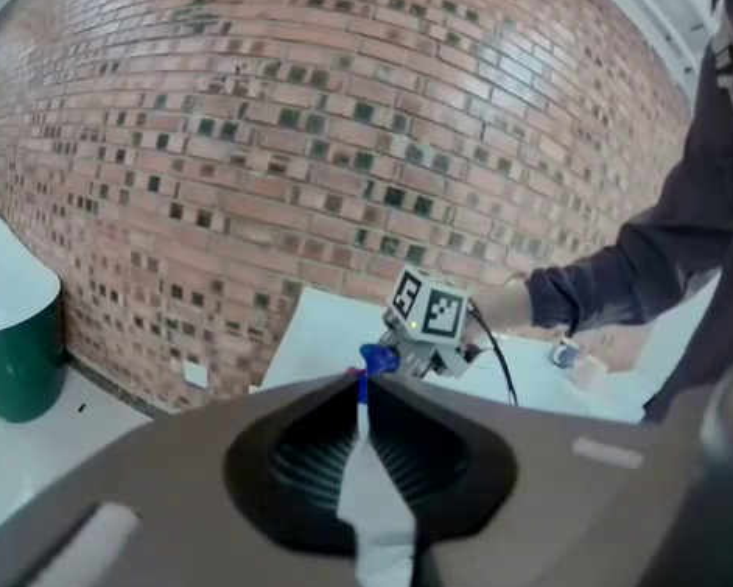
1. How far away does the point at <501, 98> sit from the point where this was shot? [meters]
0.47 m
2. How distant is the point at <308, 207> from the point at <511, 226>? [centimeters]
57 cm
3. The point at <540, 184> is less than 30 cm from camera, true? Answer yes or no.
no
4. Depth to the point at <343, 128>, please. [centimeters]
48 cm
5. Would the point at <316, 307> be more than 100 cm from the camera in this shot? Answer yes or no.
no
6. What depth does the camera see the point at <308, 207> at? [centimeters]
55 cm
